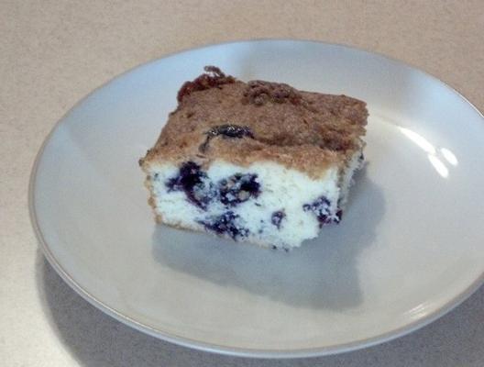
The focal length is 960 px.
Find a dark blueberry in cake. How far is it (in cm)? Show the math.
Location: (226, 133)
Opposite edges: (200, 145), (249, 128)
Size in the image = sqrt((249 - 200)^2 + (145 - 128)^2) = 52 px
Physical size: about 1.8 cm
Distance = focal length * physical size / size in the image = 960 * 1.8 / 52 = 33.2 cm
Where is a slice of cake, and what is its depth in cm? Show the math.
Location: (255, 160)
Opposite edges: (143, 169), (361, 152)
Size in the image = sqrt((361 - 143)^2 + (169 - 152)^2) = 219 px
Physical size: about 7.6 cm
Distance = focal length * physical size / size in the image = 960 * 7.6 / 219 = 33.3 cm
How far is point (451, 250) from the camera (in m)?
0.327
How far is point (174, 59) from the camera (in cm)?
39.5
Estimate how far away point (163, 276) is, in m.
0.325
